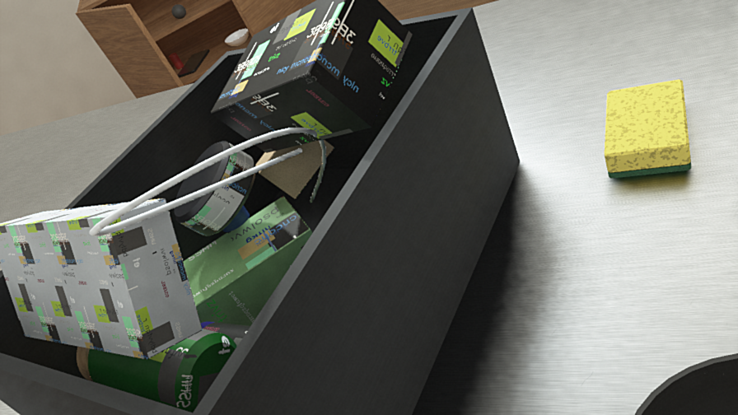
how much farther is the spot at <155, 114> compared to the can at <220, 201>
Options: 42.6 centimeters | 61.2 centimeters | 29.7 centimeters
61.2 centimeters
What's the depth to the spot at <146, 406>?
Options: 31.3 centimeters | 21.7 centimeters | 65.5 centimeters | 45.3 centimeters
31.3 centimeters
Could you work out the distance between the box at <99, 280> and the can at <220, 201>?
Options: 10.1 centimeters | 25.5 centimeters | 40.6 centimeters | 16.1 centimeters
16.1 centimeters
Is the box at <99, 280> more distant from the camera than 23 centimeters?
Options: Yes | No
Yes
